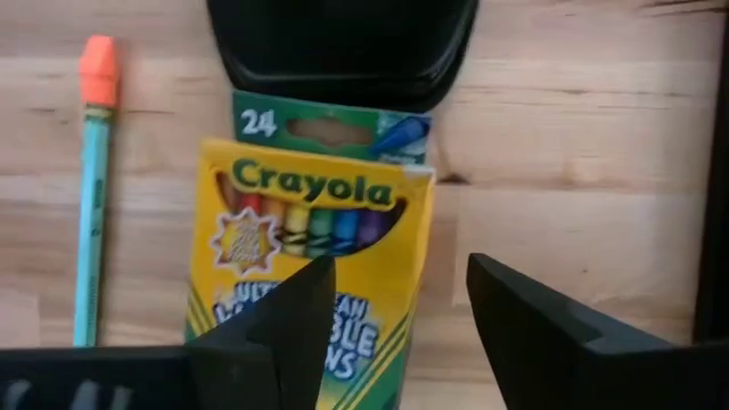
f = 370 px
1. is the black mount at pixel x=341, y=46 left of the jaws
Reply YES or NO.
YES
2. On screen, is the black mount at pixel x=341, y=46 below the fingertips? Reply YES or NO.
NO
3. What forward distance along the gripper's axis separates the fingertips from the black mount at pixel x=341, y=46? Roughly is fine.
Approx. 0.04 meters
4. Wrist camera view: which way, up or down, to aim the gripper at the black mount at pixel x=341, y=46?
Up
